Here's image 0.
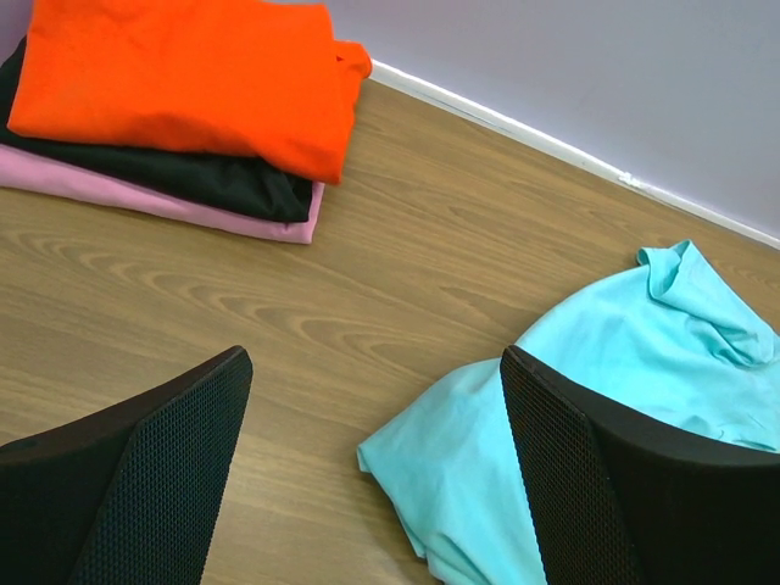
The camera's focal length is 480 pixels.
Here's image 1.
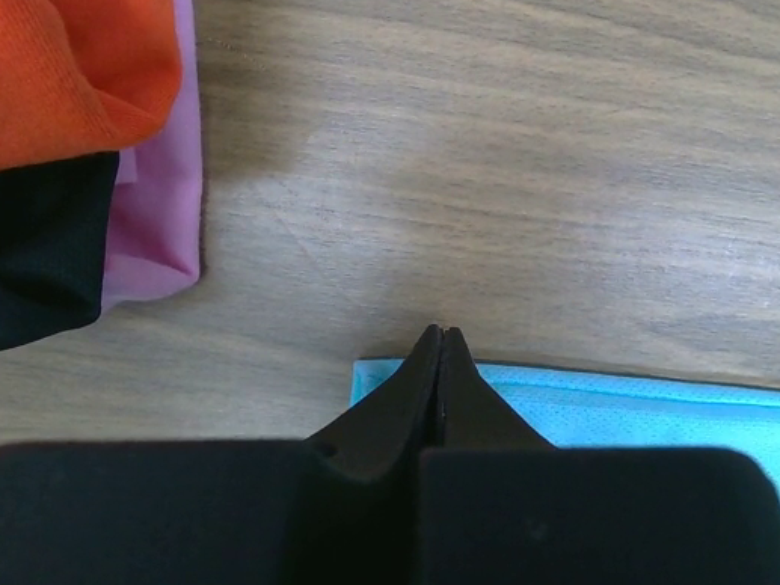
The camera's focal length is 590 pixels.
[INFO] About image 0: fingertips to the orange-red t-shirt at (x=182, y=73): 30.3 centimetres.
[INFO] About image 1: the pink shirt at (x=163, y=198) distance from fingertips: 7.8 centimetres.
